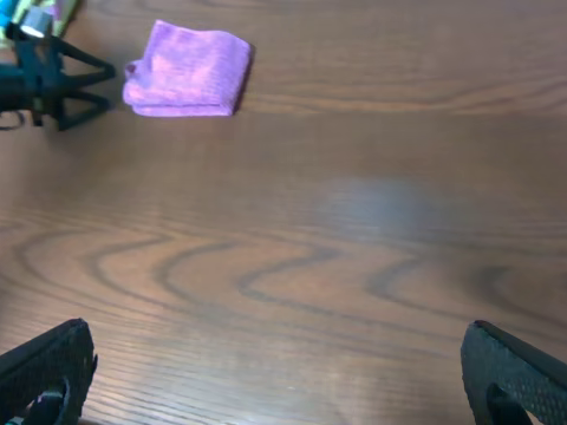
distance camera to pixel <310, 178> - 445 millimetres
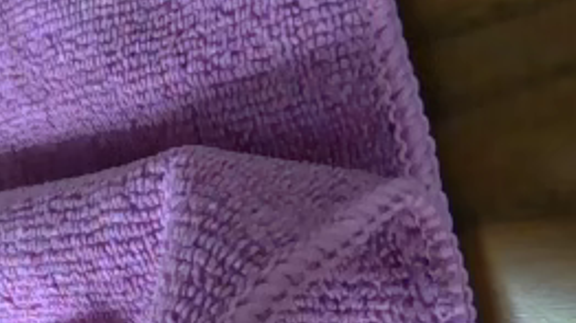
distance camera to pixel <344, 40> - 107 millimetres
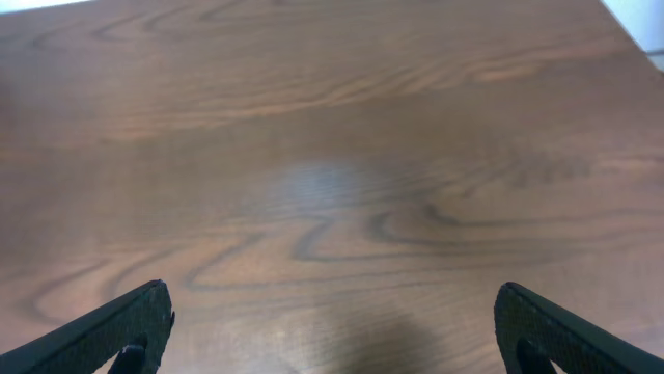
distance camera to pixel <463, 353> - 353 millimetres
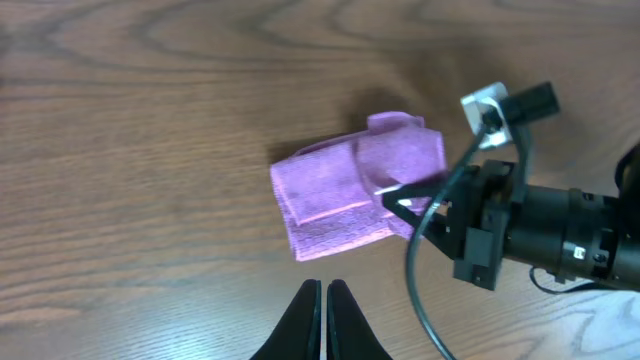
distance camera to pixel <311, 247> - 314 millimetres
